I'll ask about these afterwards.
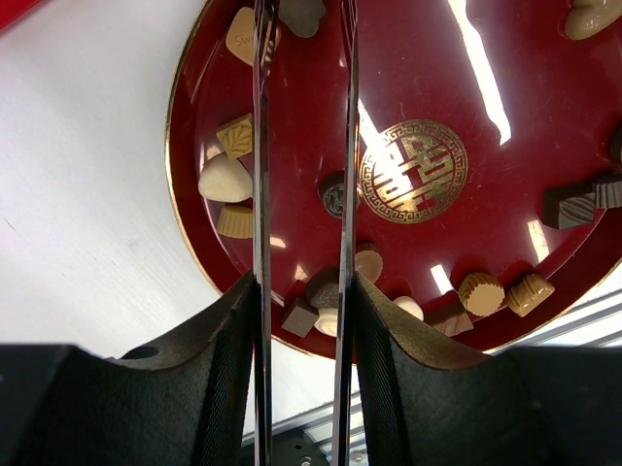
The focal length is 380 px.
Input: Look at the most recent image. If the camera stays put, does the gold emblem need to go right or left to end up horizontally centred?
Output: left
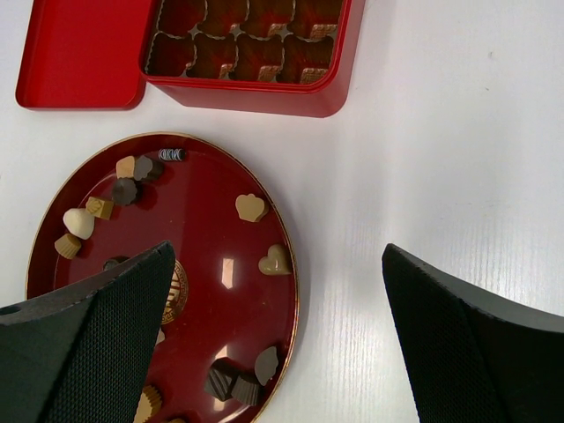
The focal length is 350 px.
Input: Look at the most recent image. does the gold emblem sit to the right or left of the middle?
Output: left
